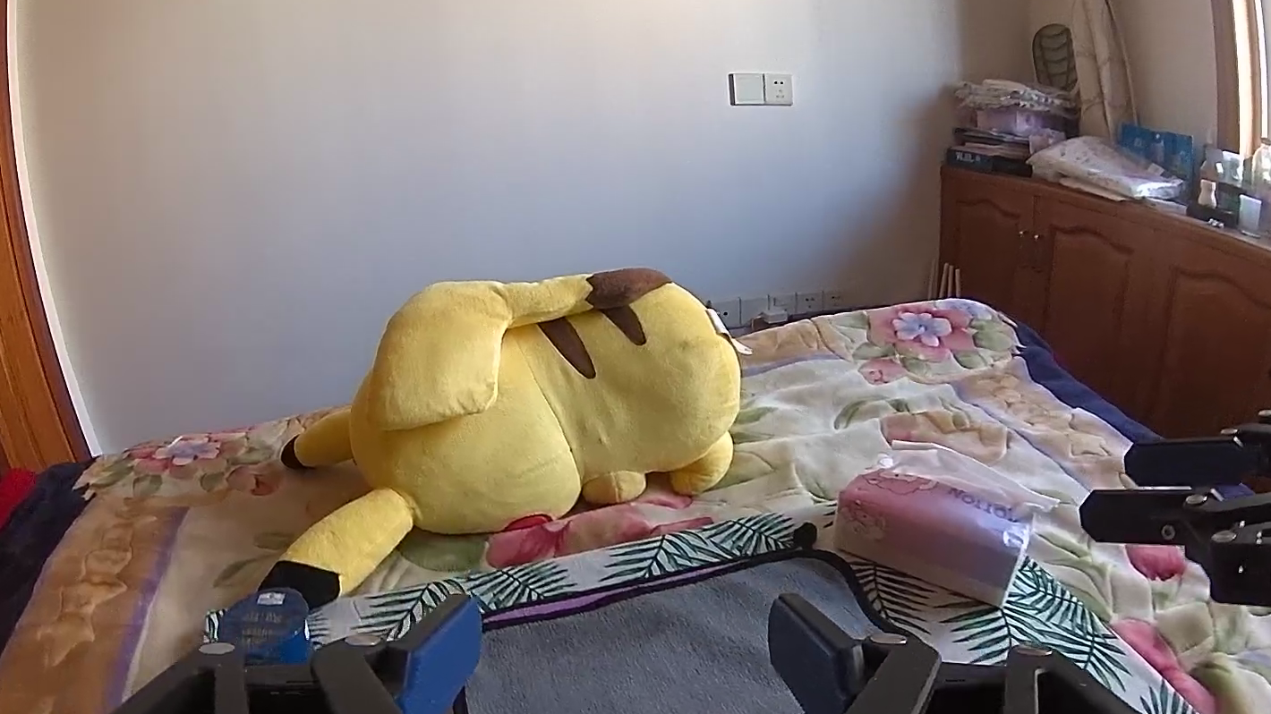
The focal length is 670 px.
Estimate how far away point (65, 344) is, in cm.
128.8
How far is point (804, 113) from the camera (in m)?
1.524
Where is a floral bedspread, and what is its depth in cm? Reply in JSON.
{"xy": [187, 521], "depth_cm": 60.5}
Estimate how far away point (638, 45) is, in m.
1.373
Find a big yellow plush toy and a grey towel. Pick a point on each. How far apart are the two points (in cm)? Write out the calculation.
Big yellow plush toy: at (500, 403), depth ≈ 57.6 cm
Grey towel: at (655, 691), depth ≈ 39.7 cm
Gap across the image ≈ 23.0 cm
Depth gap = 57.6 - 39.7 = 17.9 cm
Straight-line distance = √(gap across the image² + depth gap²) = √(23.0² + 17.9²) = 29.1 cm
